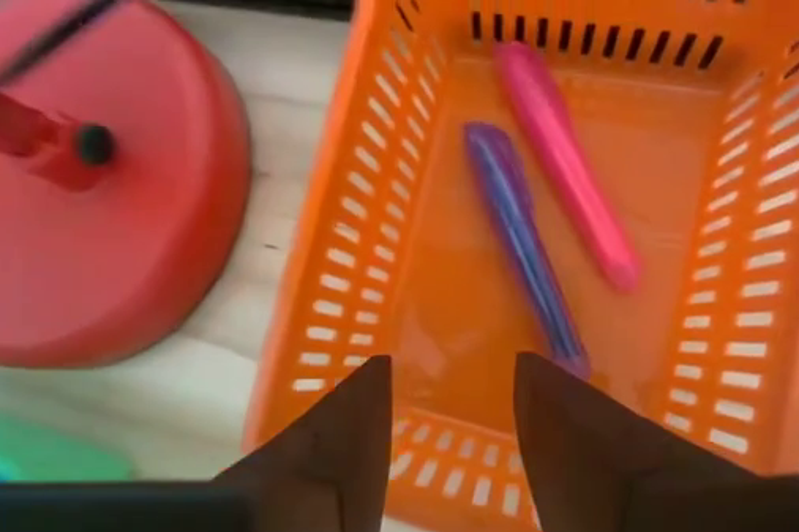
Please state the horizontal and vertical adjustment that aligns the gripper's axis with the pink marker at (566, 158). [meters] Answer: 0.040 m to the right; 0.037 m up.
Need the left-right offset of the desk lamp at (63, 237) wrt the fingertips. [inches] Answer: 5.2 in to the left.
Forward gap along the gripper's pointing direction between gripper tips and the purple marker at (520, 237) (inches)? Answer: 2.4 in.
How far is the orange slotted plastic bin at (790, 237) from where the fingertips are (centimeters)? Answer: 7.9 cm.
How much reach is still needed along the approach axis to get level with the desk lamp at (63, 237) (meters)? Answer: 0.077 m.
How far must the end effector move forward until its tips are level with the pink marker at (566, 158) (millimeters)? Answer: 71 mm.
